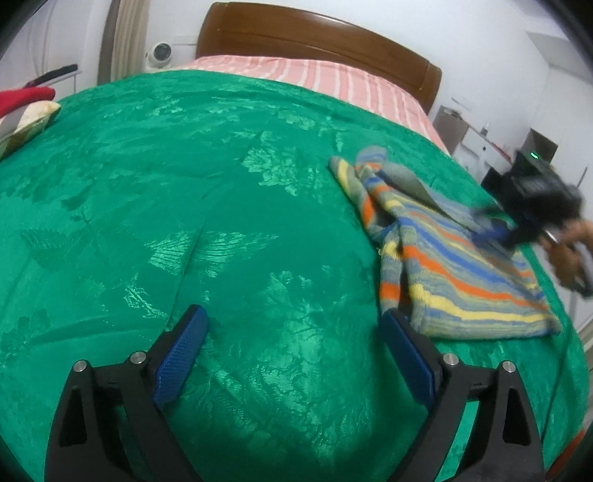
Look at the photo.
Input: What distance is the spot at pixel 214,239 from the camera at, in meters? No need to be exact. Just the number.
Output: 0.13
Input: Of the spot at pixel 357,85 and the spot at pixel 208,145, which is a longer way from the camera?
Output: spot at pixel 357,85
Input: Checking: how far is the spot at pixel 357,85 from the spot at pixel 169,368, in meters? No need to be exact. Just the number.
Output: 1.51
